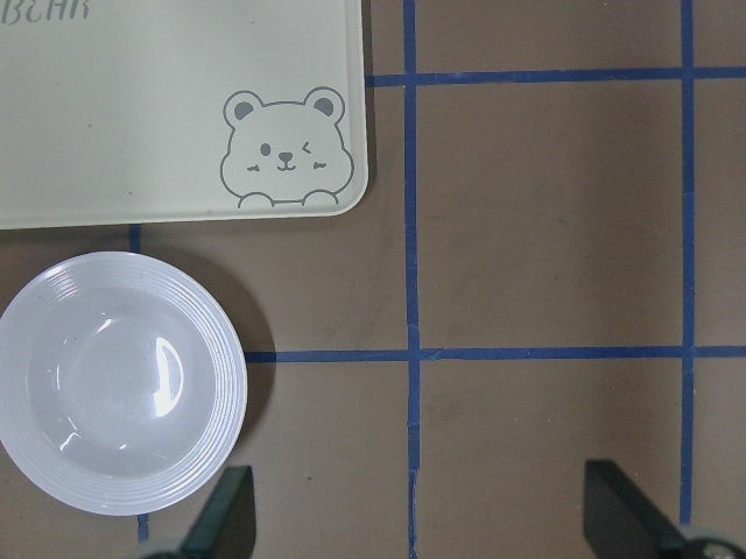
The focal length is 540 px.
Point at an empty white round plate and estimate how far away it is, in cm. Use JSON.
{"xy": [117, 402], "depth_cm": 47.5}
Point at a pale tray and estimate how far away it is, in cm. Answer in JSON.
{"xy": [140, 117], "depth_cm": 46.7}
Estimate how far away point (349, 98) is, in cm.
46.1
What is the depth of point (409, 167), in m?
0.466
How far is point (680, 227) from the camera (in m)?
0.462
